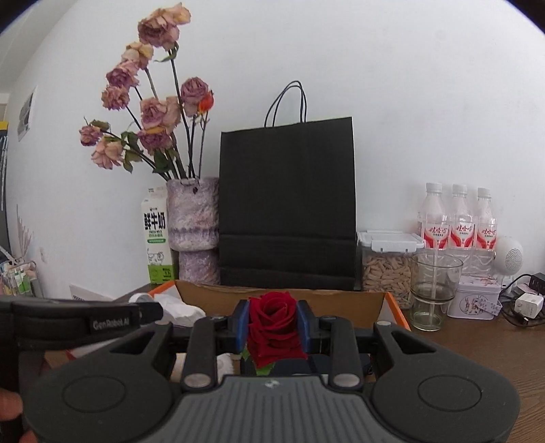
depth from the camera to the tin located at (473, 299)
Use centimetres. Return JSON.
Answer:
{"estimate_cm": 32.4}
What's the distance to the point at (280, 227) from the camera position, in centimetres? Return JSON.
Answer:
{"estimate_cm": 44.2}
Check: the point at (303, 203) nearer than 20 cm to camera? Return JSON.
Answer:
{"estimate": false}
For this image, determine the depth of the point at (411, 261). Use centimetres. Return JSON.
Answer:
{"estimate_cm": 36.7}
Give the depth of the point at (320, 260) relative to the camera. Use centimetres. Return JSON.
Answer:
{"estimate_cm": 42.5}
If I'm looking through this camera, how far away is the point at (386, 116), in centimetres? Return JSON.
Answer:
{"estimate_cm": 43.6}
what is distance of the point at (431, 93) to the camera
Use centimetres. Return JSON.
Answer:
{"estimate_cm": 38.8}
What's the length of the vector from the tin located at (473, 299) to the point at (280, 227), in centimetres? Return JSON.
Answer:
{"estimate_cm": 36.9}
